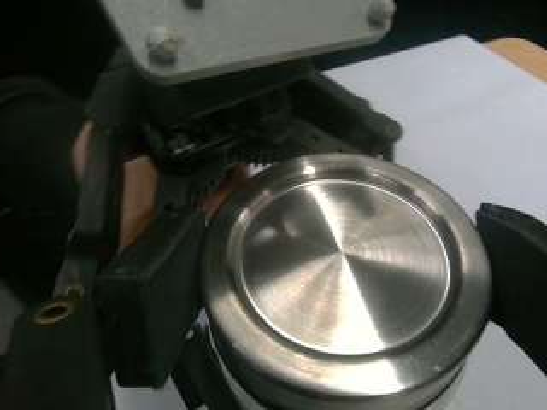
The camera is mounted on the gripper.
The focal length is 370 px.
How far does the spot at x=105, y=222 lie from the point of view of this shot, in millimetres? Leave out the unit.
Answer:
114
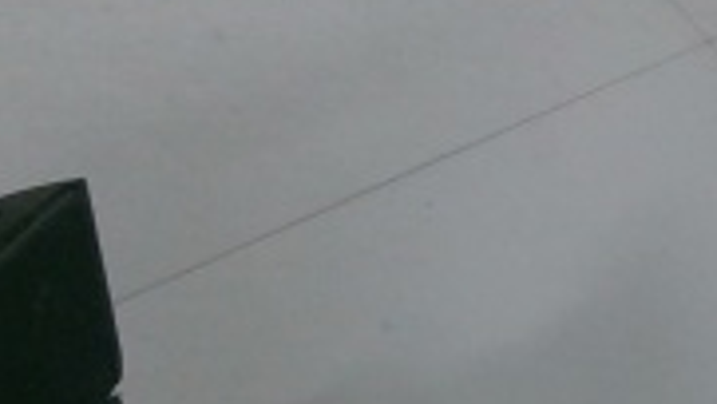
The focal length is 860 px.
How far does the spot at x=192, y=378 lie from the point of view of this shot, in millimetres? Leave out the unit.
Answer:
135
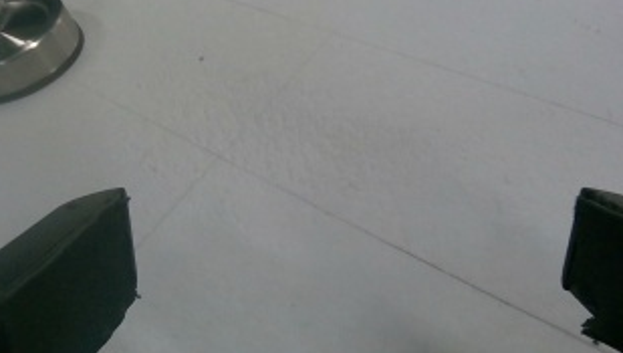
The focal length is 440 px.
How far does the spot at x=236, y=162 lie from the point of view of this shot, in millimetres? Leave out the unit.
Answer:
186
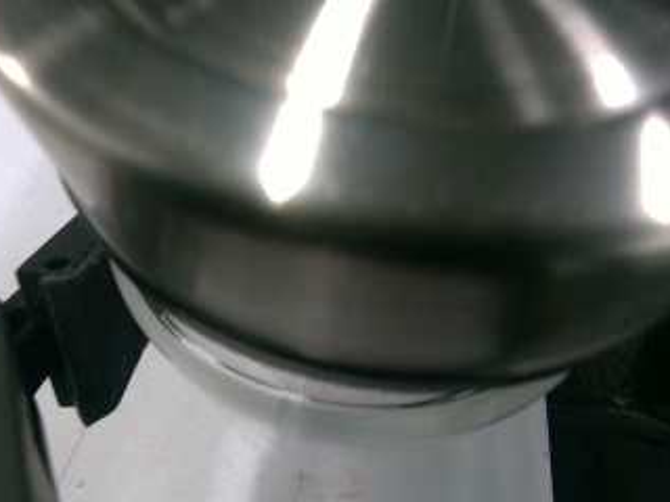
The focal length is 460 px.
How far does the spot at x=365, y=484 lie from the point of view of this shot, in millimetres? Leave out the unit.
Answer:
191
